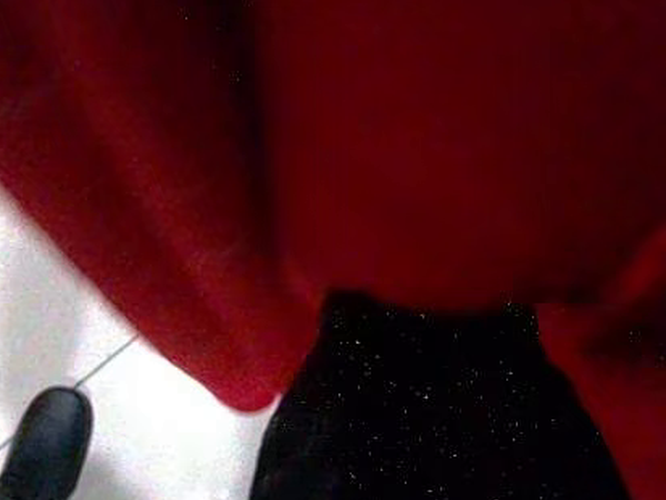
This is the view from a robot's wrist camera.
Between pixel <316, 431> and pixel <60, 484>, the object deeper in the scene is pixel <60, 484>.
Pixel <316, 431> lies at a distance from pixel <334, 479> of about 0.6 cm.
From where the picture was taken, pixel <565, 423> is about 7.1 cm away.
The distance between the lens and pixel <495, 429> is 7.0 cm.
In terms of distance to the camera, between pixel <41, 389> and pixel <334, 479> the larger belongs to pixel <41, 389>.
